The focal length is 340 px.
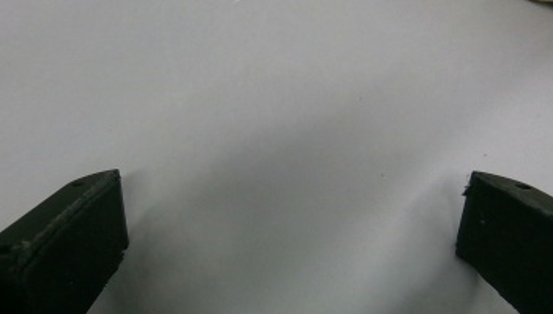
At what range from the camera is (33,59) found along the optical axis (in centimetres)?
13.1

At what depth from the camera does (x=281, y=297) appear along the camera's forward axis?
9.9 centimetres

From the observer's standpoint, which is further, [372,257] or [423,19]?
[423,19]

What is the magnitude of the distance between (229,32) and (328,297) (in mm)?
107

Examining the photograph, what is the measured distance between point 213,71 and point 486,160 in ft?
0.339

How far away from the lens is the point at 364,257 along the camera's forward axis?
0.104m

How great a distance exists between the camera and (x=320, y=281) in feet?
0.333

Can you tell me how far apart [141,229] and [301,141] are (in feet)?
0.199

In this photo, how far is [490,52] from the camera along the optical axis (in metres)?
0.142

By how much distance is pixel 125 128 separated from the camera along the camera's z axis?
11.9 centimetres

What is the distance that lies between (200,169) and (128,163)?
0.082 ft

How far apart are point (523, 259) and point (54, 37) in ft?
0.562

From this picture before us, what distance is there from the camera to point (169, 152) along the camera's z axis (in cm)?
11.6

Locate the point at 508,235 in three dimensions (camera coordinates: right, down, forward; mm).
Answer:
(50, 17, 75)

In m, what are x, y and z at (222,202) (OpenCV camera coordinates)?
(-0.017, 0.015, 0.110)

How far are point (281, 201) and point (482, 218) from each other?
0.179ft

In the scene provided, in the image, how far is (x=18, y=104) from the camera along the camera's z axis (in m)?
0.121

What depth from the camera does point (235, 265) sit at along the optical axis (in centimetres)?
10.1

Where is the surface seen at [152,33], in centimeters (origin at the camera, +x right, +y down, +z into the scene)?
(-5.2, -5.1, 13.9)

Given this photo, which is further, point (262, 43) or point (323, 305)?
point (262, 43)

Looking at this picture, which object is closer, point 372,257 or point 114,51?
point 372,257
